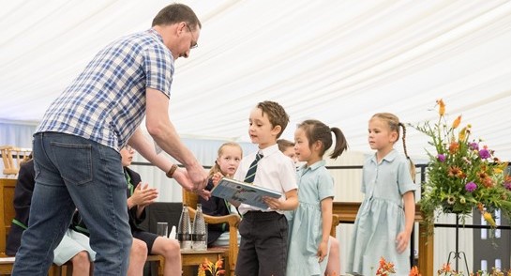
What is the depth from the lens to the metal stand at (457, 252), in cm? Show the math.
Edge pixels: (457, 213), (467, 275)
Physical span across the line of sight ~ 37.1 cm
Span in the image = sqrt((467 - 457)**2 + (275 - 213)**2) = 63 px
Focal length ~ 780 px
Distance from the camera = focal length * physical span / span in the image = 780 * 37.1 / 63 = 459.3 cm
